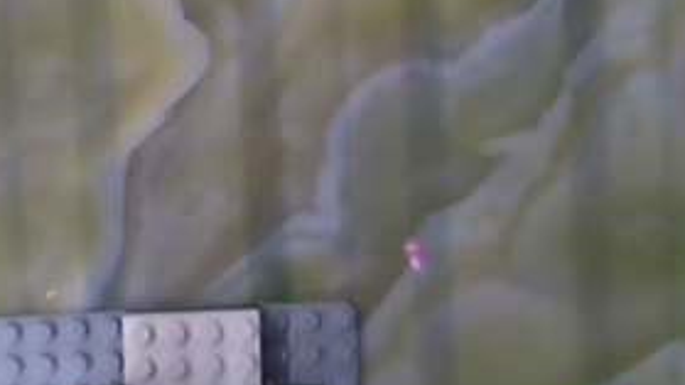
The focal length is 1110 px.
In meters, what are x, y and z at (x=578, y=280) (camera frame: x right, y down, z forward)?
(0.057, 0.021, 0.284)

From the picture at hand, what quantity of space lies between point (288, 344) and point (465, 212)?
5.4 cm

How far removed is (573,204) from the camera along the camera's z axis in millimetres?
281

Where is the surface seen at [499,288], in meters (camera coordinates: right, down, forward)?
(0.038, 0.023, 0.281)

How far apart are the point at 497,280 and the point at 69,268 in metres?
0.104

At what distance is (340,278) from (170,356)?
51 mm

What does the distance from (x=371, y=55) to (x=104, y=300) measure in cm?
8.7

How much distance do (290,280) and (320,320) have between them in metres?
0.012

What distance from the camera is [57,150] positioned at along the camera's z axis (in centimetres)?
25.8

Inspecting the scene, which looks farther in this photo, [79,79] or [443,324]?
[443,324]

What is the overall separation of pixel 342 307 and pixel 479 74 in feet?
0.215

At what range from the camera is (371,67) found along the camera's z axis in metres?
0.268

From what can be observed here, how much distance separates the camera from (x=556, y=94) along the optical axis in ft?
0.906

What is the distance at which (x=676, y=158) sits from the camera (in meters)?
0.284

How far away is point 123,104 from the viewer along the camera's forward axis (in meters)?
0.259

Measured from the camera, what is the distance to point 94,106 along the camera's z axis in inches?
10.15

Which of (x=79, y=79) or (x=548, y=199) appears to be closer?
(x=79, y=79)

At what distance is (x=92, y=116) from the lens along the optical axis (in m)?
0.258

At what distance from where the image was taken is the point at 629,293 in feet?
0.941

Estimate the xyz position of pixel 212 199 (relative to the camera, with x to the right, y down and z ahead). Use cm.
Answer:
(-3.1, 0.2, 26.6)
